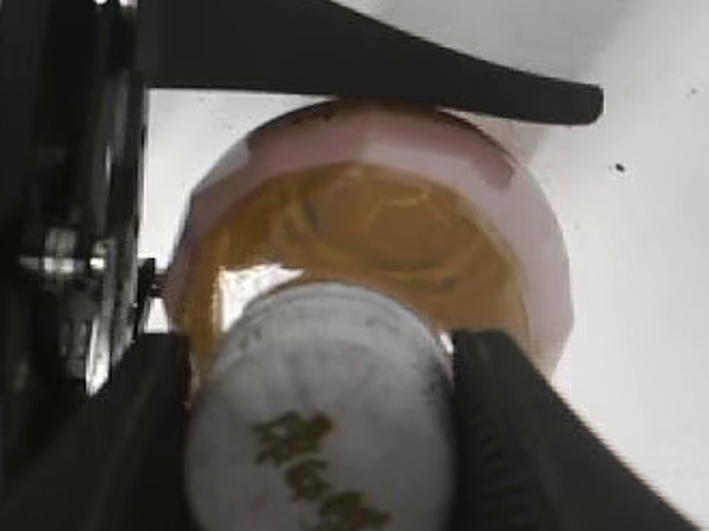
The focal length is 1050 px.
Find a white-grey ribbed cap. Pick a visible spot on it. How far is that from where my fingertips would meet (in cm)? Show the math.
Where the fingertips would meet: pixel (326, 413), depth: about 12.1 cm
White-grey ribbed cap: pixel (321, 458), depth: about 10.4 cm
Forward = object depth - fingertip depth = 10.4 - 12.1 = -1.7 cm
Right of the fingertips: about 0.0 cm
Down from the fingertips: about 0.1 cm
Distance = sqrt(forward^2 + right^2 + down^2) = sqrt((-1.7)^2 + 0.0^2 + 0.1^2) = 1.7 cm
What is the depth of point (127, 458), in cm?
8.9
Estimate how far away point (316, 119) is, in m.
0.158
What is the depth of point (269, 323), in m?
0.109
